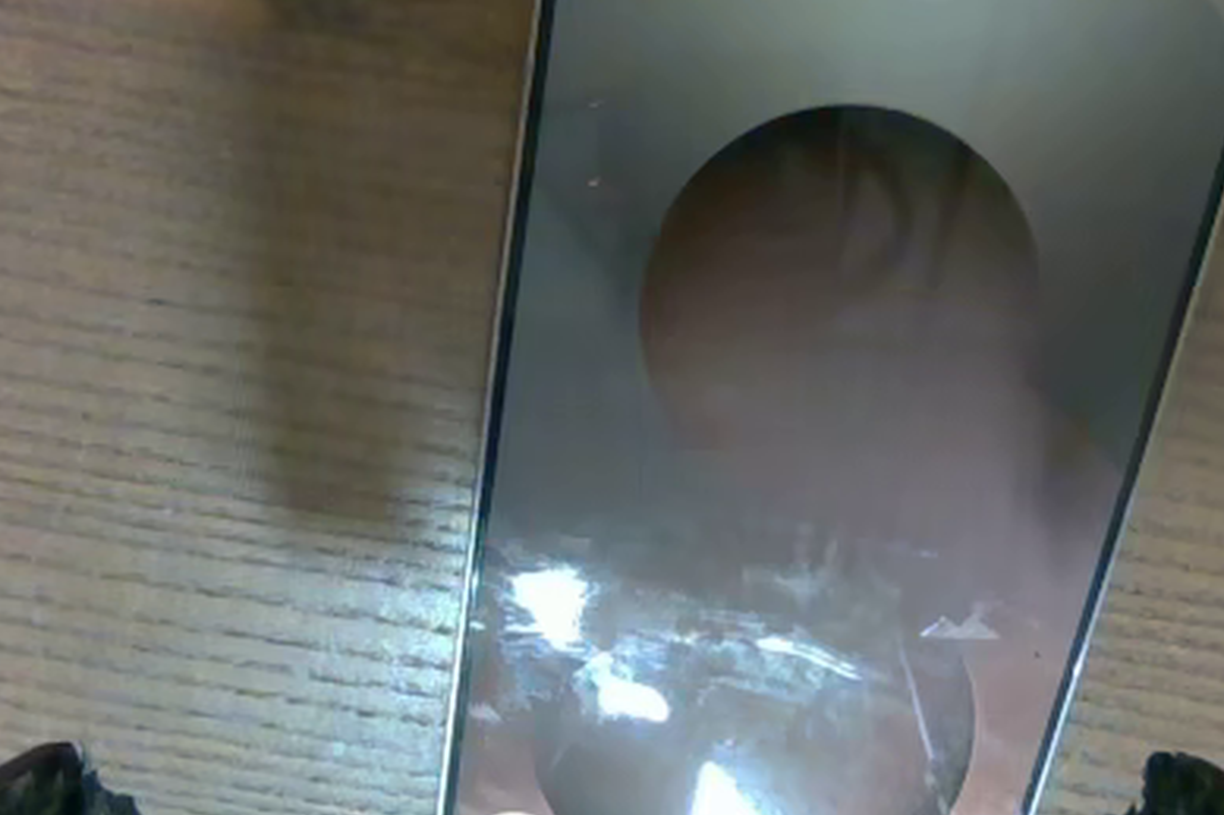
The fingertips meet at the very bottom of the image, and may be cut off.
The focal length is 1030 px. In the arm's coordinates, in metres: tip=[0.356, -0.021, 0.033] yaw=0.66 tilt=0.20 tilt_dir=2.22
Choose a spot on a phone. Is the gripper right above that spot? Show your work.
Phone: pixel (892, 99)
Spot straight below the gripper: (635, 648)
Error right in the picture ≈ 0.026 m
Error up in the picture ≈ 0.066 m
Picture right, in the arm's axes = (cos(yaw), sin(yaw)) = (cos(0.66), sin(0.66)) = (0.790, 0.613)
Picture up, in the arm's axes = (-sin(yaw), cos(yaw)) = (-0.613, 0.790)
Move = error right × picture right + error up × picture up = 0.026 × (0.790, 0.613) + 0.066 × (-0.613, 0.790) = (-0.020, 0.068) m
New position = tip + move = (0.356, -0.021) + (-0.020, 0.068) = (0.336, 0.047) m
Length of the move = √((-0.020)² + 0.068²) = 0.071 m
Lined up (within 0.02 m)? 0.071 ≥ 0.02, so no
